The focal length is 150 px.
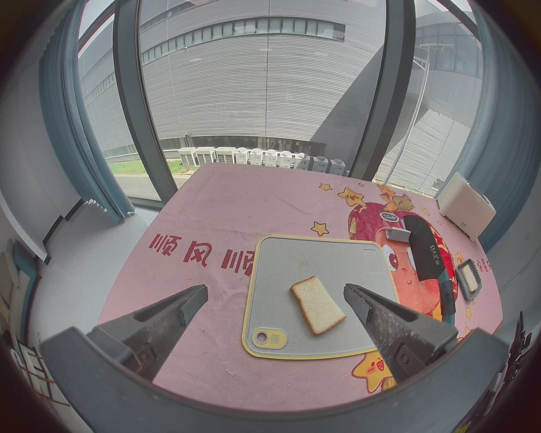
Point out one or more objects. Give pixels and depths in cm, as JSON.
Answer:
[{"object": "cutting board", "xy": [349, 265], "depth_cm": 23.7}]

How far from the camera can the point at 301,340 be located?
0.159 metres

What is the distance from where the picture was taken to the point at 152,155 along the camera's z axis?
883mm

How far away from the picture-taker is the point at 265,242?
10.65 inches

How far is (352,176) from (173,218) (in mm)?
925

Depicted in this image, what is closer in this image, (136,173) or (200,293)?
(200,293)

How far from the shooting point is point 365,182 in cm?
44.6

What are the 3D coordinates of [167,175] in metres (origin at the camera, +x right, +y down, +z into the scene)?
(-0.876, -0.355, 1.083)

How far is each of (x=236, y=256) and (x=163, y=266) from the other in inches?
5.50

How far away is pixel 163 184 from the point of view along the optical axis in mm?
1062

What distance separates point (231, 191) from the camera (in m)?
0.374

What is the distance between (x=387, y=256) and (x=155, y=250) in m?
0.478

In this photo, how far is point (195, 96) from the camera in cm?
63.7

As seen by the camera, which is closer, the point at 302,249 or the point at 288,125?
the point at 302,249

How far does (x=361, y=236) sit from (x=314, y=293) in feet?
0.582

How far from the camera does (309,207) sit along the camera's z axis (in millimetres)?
345

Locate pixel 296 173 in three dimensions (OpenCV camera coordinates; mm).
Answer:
(84, -138, 451)

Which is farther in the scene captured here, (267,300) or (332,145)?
(332,145)
